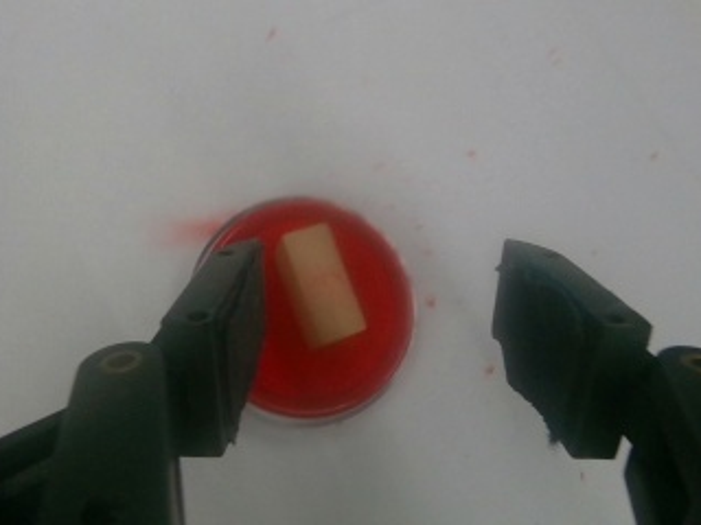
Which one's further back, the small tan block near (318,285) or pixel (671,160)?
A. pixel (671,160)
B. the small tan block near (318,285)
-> A
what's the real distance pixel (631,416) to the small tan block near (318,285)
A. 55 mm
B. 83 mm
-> B
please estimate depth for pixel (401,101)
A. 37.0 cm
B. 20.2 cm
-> B
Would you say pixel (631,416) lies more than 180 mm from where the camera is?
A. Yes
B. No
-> B
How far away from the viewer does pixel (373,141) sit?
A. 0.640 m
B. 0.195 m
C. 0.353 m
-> B
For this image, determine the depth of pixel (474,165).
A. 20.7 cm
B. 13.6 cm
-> A
